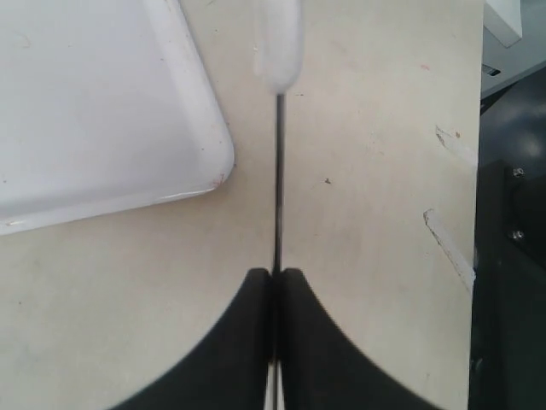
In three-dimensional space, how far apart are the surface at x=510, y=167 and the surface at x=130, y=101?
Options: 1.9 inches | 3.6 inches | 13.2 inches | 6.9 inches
13.2 inches

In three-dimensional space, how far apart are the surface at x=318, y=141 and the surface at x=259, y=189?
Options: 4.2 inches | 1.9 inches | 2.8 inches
2.8 inches

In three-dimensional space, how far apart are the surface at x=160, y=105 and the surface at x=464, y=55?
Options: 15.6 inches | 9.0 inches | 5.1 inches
15.6 inches

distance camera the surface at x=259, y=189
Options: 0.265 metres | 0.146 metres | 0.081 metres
0.265 metres

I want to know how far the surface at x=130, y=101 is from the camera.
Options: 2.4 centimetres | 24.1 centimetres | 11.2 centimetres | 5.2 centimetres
24.1 centimetres

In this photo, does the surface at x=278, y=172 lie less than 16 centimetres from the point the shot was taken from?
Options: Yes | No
No

